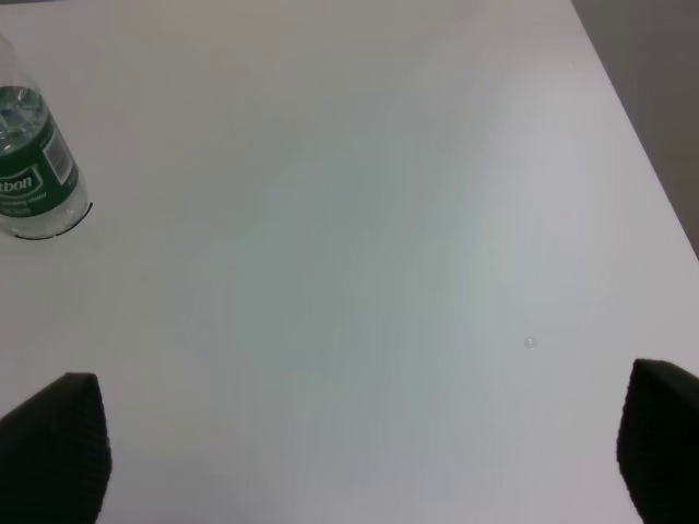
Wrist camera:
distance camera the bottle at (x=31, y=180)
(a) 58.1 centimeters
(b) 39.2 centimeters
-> b
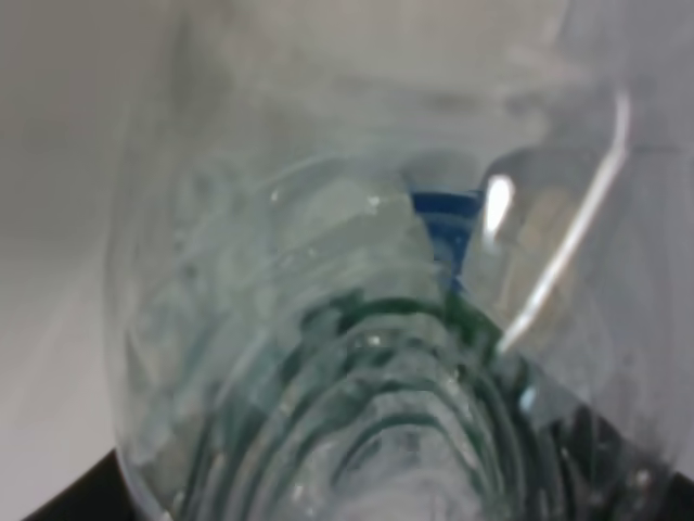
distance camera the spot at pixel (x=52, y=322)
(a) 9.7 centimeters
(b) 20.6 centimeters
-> b
